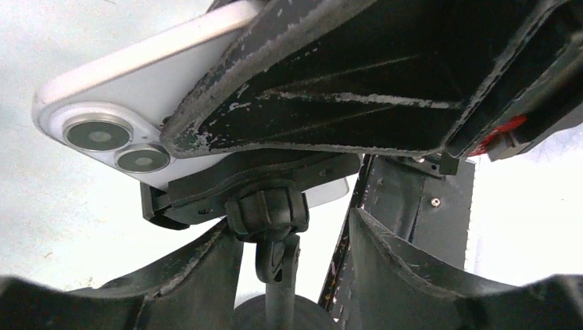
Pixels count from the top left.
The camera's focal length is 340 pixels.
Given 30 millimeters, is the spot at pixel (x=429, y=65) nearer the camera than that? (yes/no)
no
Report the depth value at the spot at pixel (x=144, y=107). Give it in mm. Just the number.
85
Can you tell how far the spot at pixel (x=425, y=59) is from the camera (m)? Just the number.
0.080
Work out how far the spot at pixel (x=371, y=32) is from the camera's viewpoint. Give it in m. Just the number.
0.071
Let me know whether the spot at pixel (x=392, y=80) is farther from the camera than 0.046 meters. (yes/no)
yes
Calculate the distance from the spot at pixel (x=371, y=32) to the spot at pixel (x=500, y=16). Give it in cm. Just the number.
2.4
